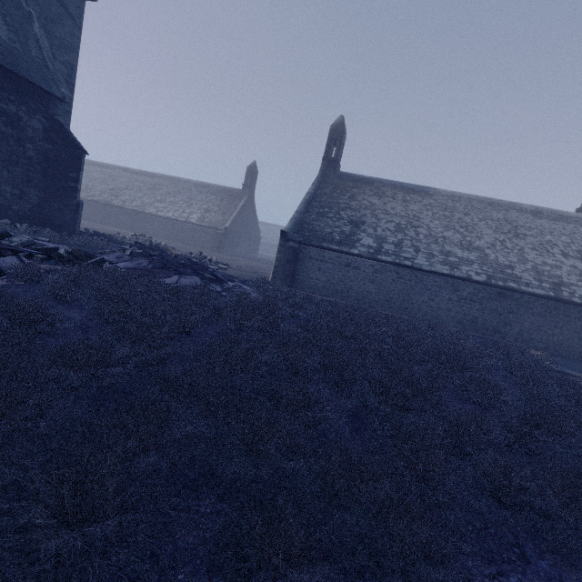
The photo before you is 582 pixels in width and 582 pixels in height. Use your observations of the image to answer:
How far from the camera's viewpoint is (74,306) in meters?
6.23

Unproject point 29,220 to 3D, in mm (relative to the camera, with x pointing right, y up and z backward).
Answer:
(-13126, 3538, -14609)

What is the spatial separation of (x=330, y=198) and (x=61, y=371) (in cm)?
1959

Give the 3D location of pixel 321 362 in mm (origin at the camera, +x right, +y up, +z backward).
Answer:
(547, -1281, -5223)

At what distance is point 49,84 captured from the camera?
13.8m

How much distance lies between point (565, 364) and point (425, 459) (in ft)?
48.9

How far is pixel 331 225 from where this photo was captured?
1856 cm

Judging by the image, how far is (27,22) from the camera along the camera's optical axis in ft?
46.0

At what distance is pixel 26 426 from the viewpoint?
7.95 feet

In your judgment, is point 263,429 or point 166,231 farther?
point 166,231

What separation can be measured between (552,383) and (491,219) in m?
15.2

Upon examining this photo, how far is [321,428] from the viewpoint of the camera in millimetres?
3502

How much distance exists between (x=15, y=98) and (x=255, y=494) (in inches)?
744

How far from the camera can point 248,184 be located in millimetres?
40312

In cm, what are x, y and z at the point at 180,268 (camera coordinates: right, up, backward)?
(-437, 88, -1152)

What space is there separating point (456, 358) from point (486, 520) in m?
4.90

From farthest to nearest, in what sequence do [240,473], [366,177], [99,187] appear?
[99,187], [366,177], [240,473]

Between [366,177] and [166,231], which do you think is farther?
[166,231]

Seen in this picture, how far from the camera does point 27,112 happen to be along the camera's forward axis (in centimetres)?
1343

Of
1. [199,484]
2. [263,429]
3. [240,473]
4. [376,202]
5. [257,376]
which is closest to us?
[199,484]

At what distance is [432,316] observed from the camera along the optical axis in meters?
16.6

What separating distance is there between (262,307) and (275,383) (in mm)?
4269

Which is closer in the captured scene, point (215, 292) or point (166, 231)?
point (215, 292)
